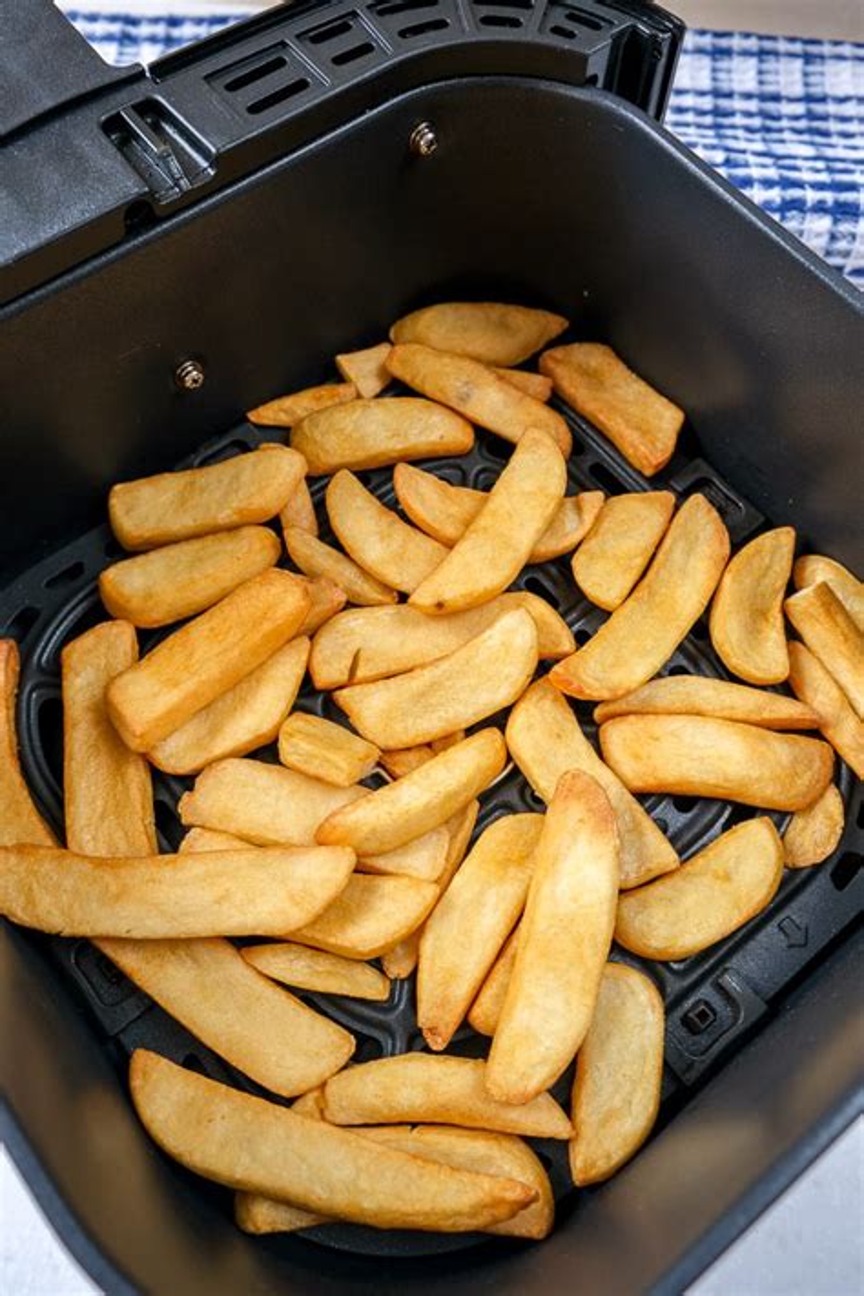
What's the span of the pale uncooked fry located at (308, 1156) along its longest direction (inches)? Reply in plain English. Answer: Looks like 4 in.
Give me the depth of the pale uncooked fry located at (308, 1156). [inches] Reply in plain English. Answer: Its depth is about 19 in.
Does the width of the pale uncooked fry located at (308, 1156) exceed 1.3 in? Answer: No.
